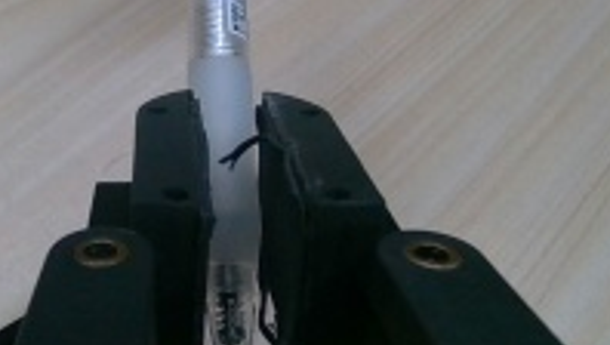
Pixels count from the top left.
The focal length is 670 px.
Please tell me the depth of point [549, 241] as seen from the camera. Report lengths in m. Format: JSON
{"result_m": 0.202}
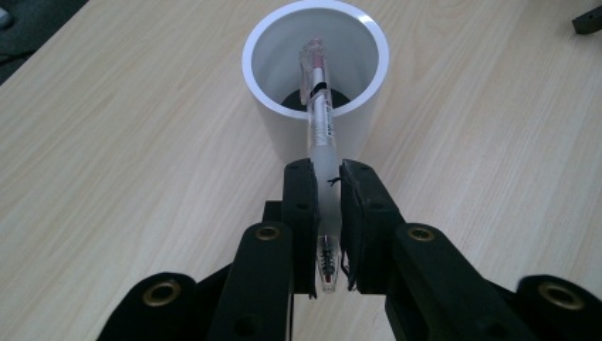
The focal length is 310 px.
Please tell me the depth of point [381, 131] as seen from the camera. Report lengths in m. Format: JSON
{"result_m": 0.264}
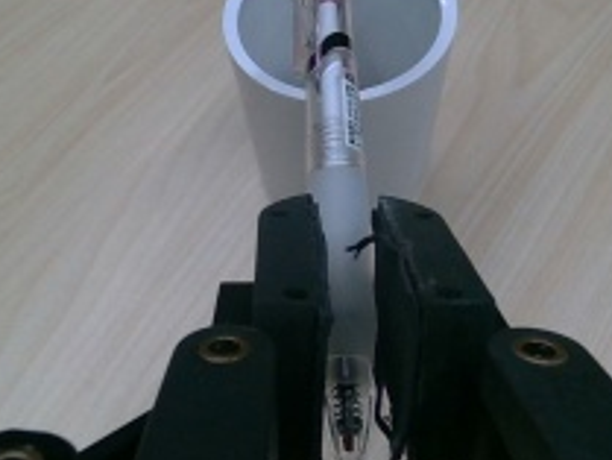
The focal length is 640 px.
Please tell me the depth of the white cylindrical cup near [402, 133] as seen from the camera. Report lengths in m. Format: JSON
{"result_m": 0.239}
